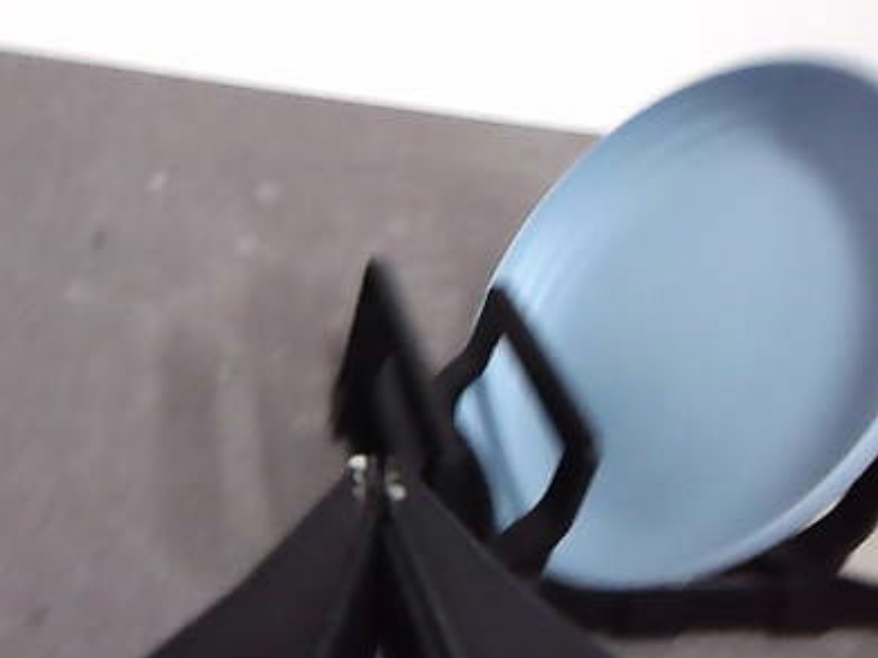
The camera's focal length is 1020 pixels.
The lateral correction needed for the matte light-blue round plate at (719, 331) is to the right.
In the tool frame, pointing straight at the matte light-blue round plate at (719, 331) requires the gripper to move down.
